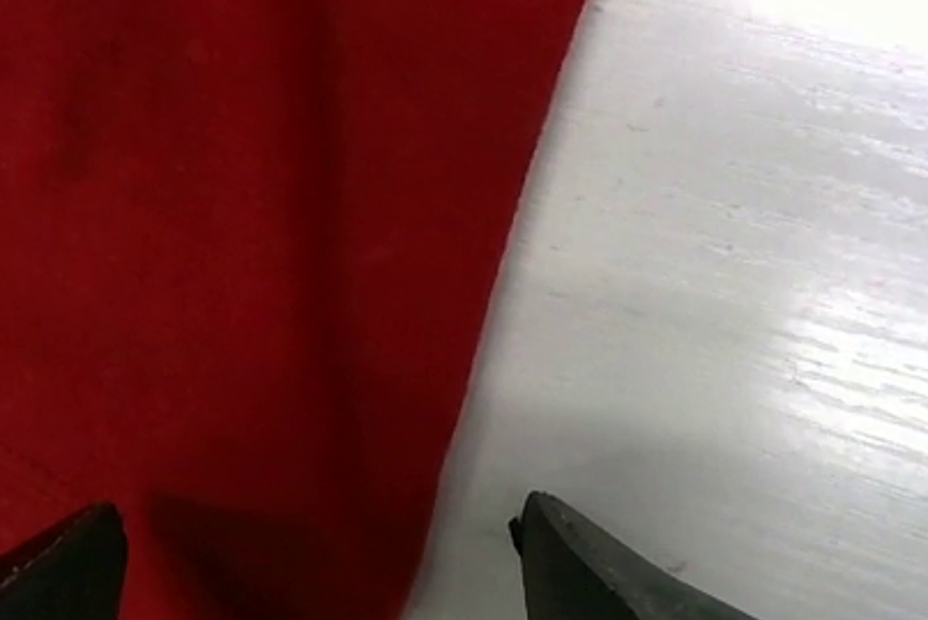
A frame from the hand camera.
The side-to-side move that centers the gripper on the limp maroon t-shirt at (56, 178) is 4 cm left.
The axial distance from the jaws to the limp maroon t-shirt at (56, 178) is 4 cm.
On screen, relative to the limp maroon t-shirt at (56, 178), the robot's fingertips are lower.
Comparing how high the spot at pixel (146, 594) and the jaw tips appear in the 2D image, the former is lower.
